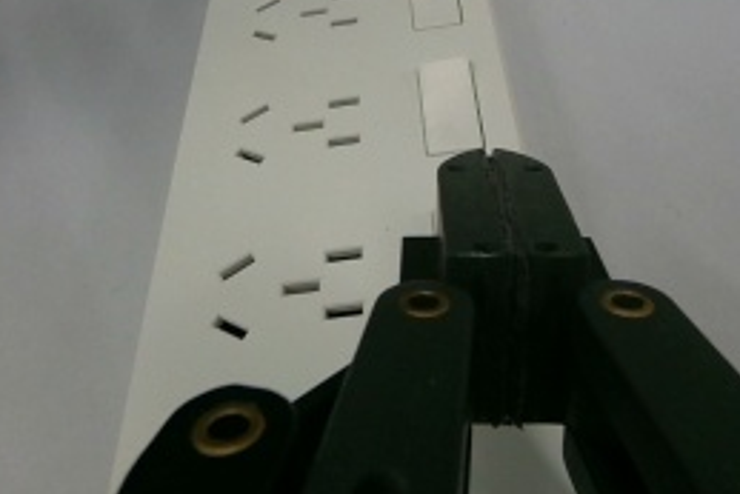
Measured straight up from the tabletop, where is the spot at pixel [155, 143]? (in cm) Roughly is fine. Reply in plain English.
Its height is 0 cm.
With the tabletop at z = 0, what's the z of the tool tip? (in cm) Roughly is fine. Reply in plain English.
The tips are 4 cm up.
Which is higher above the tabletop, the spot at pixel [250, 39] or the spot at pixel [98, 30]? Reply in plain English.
It's the spot at pixel [250, 39].
